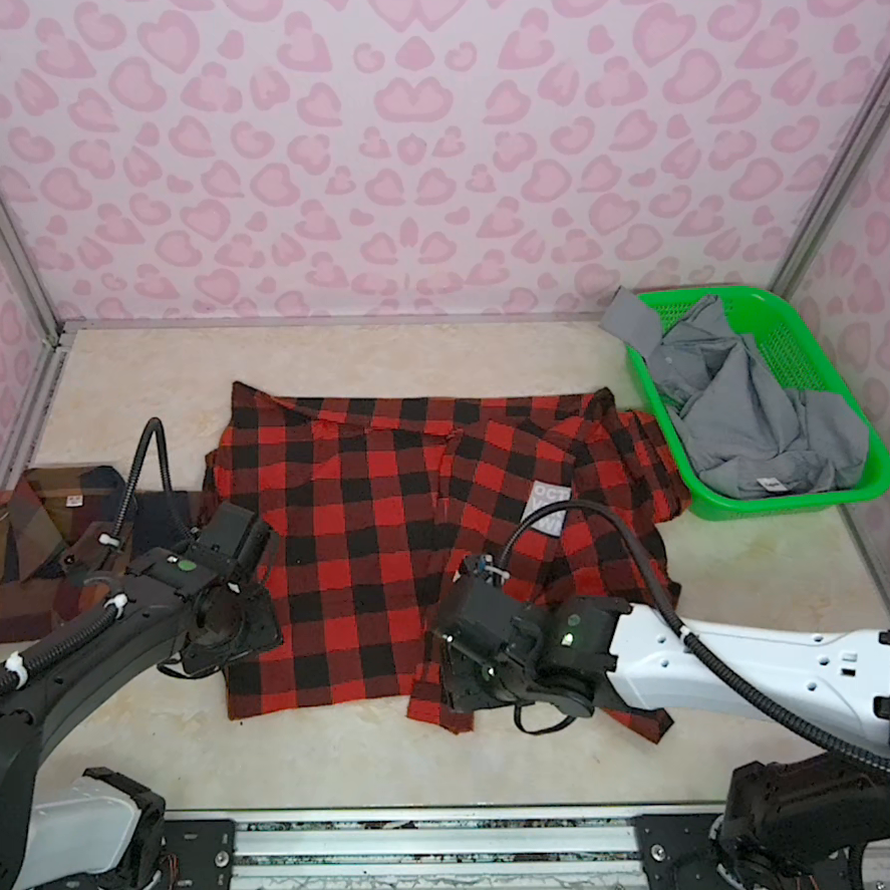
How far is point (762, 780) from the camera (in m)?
0.653
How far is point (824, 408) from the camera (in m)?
1.012
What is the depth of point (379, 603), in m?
0.926
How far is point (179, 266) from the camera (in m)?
1.180
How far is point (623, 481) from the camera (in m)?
1.024
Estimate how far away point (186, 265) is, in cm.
117.7
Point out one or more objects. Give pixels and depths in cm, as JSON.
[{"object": "grey shirt", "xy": [754, 433], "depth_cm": 104.0}]
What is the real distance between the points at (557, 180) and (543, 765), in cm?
75.5
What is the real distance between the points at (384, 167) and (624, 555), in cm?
61.1
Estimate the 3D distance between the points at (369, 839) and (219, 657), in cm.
24.3
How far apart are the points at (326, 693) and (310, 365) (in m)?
0.504
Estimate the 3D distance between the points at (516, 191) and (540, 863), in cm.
83.0
